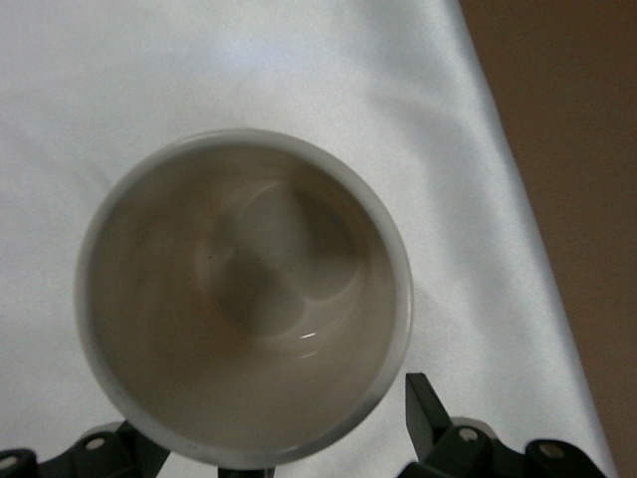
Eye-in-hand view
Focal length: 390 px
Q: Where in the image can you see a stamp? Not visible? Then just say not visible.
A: not visible
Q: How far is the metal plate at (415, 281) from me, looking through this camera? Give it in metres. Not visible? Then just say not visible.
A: not visible
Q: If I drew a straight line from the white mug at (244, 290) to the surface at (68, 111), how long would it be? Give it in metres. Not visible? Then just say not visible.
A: approx. 0.128 metres
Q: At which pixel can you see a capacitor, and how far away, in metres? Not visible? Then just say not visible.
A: not visible
